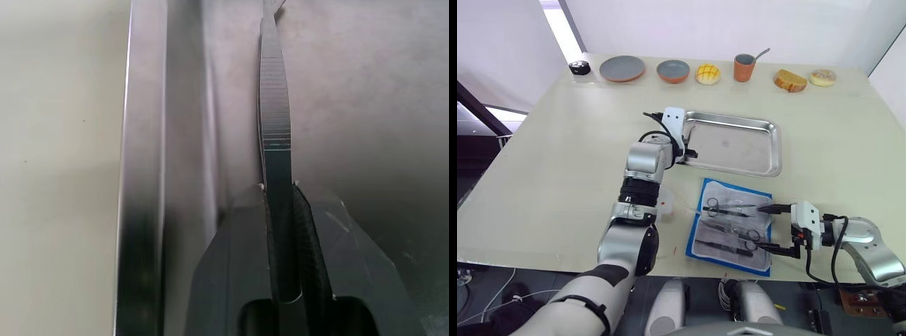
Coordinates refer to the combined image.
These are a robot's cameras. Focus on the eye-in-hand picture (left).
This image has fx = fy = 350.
front-most of point x=68, y=157, point x=175, y=209: point x=175, y=209
depth reading for the tray located at x=144, y=169: 89 mm
point x=169, y=72 distance to camera: 103 mm
point x=411, y=24 depth from viewpoint: 137 mm
measured depth of point x=244, y=184: 106 mm
range to point x=40, y=227: 119 mm
depth reading for point x=153, y=155: 91 mm
Distance (point x=411, y=24, the tray located at x=144, y=169): 124 mm
